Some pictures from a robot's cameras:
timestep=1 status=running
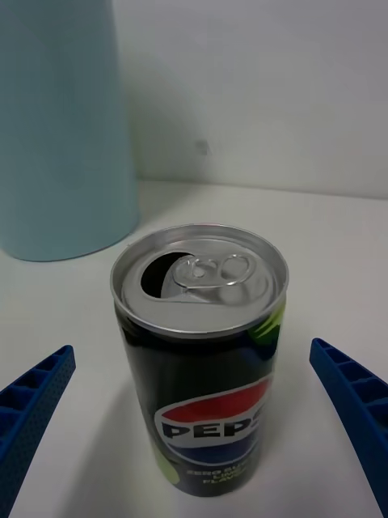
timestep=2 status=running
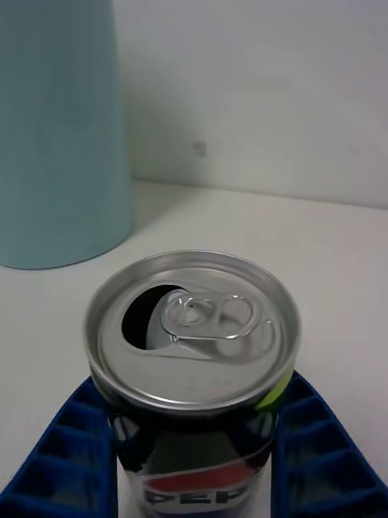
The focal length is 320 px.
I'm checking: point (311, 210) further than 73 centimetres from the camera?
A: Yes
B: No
B: No

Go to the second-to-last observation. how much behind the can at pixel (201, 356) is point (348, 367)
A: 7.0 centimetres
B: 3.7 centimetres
B: 3.7 centimetres

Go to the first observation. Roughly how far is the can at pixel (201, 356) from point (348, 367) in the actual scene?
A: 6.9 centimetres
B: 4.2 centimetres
A: 6.9 centimetres

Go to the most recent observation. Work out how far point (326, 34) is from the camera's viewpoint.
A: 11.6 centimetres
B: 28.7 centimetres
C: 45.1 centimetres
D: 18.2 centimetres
B: 28.7 centimetres

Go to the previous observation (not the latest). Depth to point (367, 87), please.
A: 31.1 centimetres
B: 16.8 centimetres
A: 31.1 centimetres

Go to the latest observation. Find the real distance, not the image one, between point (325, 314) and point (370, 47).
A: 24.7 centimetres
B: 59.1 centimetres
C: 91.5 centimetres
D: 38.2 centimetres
A: 24.7 centimetres

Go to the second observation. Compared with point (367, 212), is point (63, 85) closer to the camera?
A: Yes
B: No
A: Yes

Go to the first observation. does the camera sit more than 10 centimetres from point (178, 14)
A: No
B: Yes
B: Yes

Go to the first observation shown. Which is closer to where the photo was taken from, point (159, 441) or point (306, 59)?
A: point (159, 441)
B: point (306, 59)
A: point (159, 441)

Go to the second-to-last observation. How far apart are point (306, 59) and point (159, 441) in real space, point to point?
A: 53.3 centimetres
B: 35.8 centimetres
B: 35.8 centimetres

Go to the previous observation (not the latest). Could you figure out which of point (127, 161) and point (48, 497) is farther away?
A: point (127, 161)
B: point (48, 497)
A: point (127, 161)

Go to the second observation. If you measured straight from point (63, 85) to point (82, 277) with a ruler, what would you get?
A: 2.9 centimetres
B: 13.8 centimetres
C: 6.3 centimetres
B: 13.8 centimetres

